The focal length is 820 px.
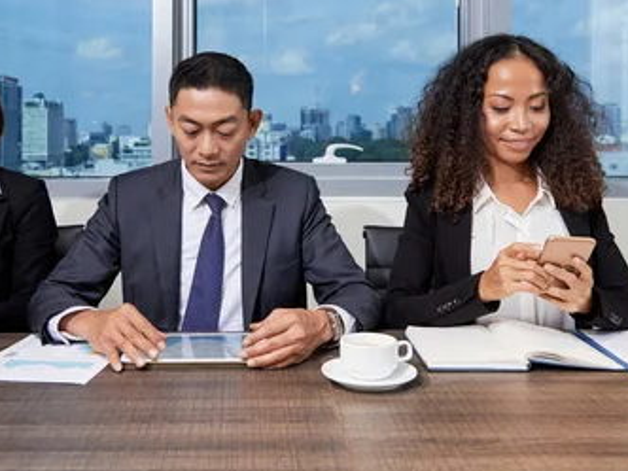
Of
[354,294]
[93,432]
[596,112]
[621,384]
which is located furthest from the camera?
[596,112]

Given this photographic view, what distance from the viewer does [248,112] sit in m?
2.15

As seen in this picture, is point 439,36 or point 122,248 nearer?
point 122,248

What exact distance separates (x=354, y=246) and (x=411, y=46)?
901 millimetres

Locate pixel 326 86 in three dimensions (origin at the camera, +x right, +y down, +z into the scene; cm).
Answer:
(5, -63, 346)

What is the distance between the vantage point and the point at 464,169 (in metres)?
2.24

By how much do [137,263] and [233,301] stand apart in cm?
26

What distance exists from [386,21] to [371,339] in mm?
2349

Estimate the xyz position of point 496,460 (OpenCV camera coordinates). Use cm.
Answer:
(21, 26, 94)

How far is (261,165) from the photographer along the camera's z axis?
89.2 inches

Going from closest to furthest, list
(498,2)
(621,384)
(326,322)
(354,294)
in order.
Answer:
1. (621,384)
2. (326,322)
3. (354,294)
4. (498,2)

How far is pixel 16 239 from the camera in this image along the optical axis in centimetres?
235

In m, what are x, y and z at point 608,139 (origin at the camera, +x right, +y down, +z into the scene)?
(1.20, -0.40, 3.28)

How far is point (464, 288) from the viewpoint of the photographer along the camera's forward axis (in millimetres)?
1794

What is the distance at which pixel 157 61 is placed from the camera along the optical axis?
330 centimetres

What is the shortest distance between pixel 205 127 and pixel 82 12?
170cm

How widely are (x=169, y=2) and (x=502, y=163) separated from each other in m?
1.67

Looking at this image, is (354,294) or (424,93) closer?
(354,294)

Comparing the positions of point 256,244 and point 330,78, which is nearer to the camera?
point 256,244

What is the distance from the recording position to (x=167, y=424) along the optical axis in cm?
111

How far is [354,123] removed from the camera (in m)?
3.46

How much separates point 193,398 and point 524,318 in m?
1.13

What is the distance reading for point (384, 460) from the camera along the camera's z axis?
0.95 meters
